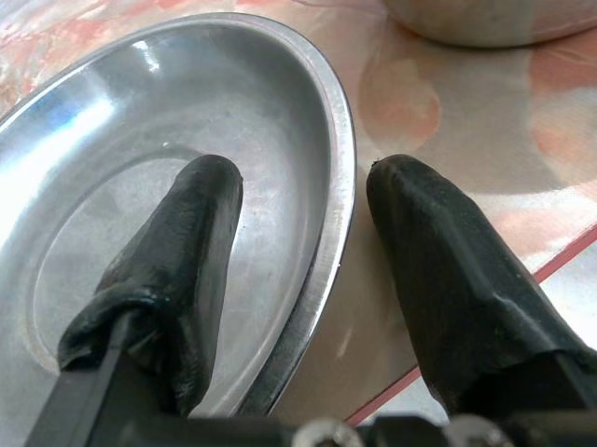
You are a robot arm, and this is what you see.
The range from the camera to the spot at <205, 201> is 7.2 centimetres.
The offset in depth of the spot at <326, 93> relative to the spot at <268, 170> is -3.2 centimetres.
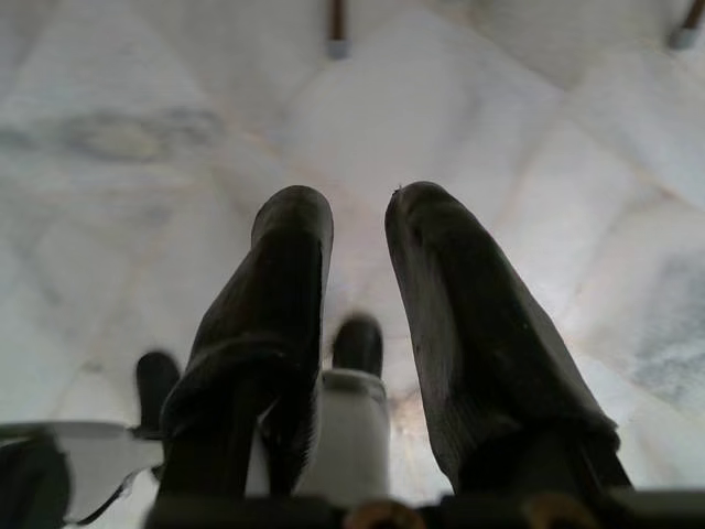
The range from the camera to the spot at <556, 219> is 60.5 centimetres.
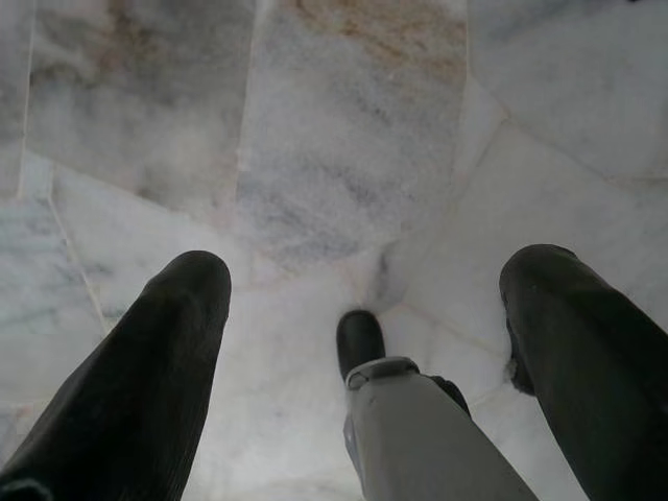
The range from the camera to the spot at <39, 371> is 63.4 centimetres.
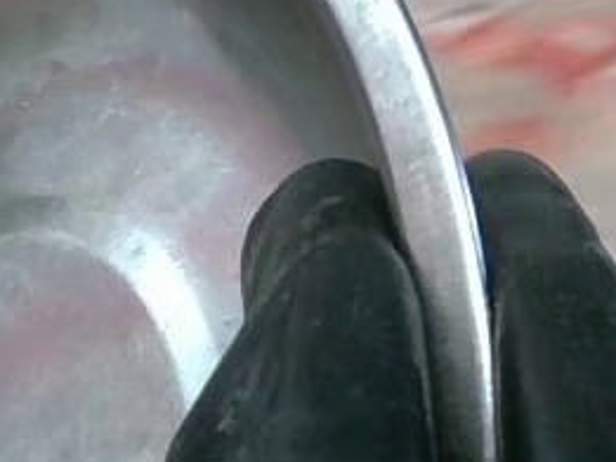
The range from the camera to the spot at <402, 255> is 7.1 centimetres.
